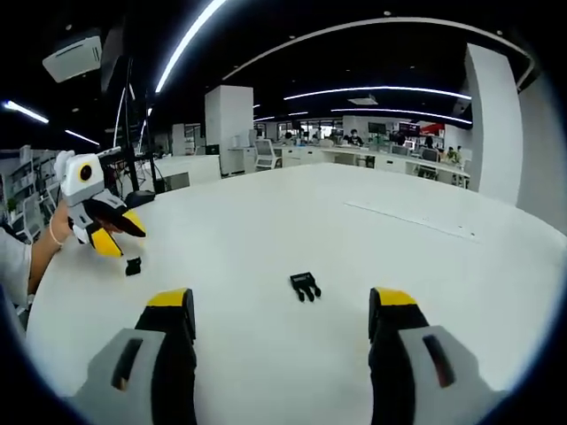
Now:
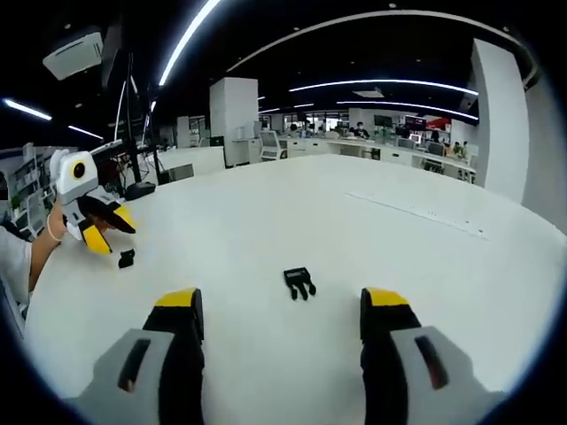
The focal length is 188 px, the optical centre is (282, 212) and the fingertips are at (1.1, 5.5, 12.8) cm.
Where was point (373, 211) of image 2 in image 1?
[369, 219]
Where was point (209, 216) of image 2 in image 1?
[210, 225]
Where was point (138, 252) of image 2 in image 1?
[145, 260]
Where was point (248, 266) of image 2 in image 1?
[253, 273]
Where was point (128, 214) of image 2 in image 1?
[137, 218]
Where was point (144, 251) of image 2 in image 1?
[148, 259]
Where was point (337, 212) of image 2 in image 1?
[335, 221]
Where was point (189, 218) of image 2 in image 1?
[190, 227]
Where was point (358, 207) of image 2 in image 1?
[355, 216]
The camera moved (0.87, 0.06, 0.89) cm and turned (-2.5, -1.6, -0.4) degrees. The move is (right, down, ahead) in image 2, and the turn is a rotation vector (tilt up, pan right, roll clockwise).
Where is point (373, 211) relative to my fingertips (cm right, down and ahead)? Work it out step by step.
Match in image 1: (369, 219)
Lens distortion: small
Without the rotation = (369, 219) rotated by (2.5, 1.6, 0.4) degrees = (375, 211)
Disparity in x = 375 − 373 = 2 px, too small to triangulate
Estimated depth ≈ 26.2 cm
Right of the camera ≈ 13.8 cm
Down from the camera ≈ -0.1 cm
Offset = (right, down, depth) − fingertips = (13.8, -0.1, 26.2) − (1.1, 5.5, 12.8) = (12.7, -5.6, 13.4) cm
Between the fingers? no
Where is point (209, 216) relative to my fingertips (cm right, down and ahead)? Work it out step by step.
Match in image 1: (210, 225)
Lens distortion: small
Without the rotation = (210, 225) rotated by (2.5, 1.6, 0.4) degrees = (216, 216)
Disparity in x = 216 − 209 = 7 px, too small to triangulate
Estimated depth ≈ 26.4 cm
Right of the camera ≈ -10.9 cm
Down from the camera ≈ 0.7 cm
Offset = (right, down, depth) − fingertips = (-10.9, 0.7, 26.4) − (1.1, 5.5, 12.8) = (-12.0, -4.8, 13.6) cm
Between the fingers? no
